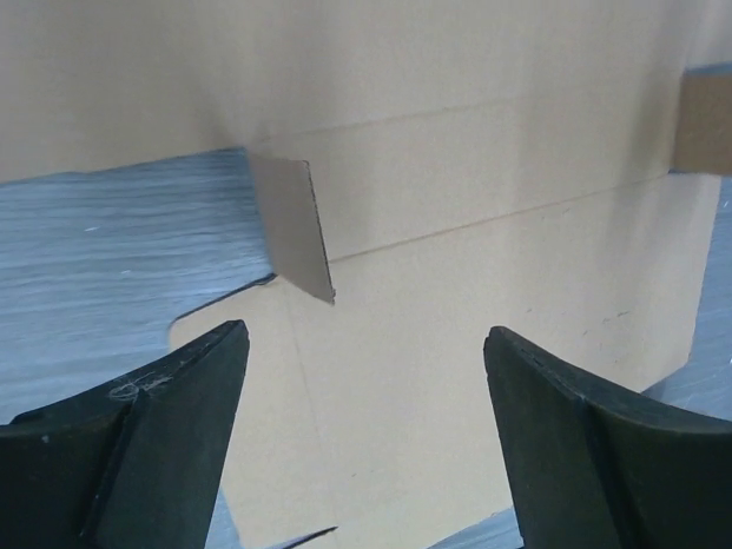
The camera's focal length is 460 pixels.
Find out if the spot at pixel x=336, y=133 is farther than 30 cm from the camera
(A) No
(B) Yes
A
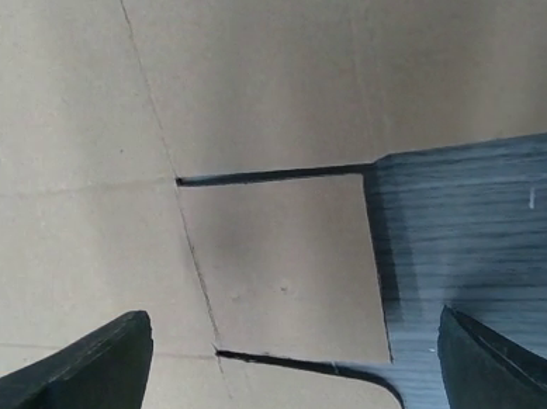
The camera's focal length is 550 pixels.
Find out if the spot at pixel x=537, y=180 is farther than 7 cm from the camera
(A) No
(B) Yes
B
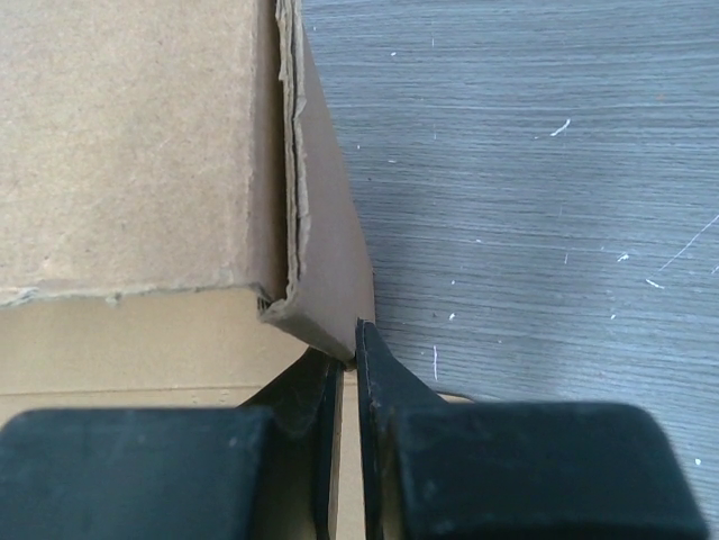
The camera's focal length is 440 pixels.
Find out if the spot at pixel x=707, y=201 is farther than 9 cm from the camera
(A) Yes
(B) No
A
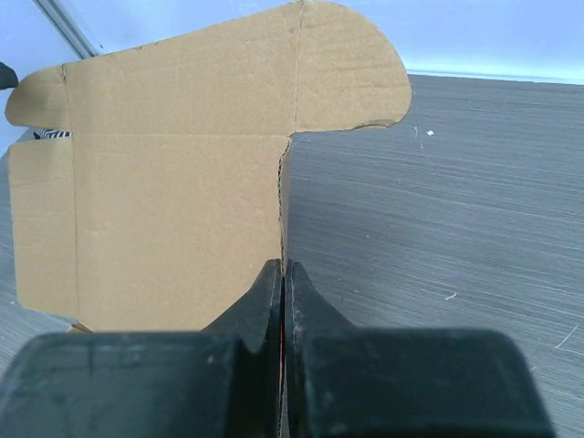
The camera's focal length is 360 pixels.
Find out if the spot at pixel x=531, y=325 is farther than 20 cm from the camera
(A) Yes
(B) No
A
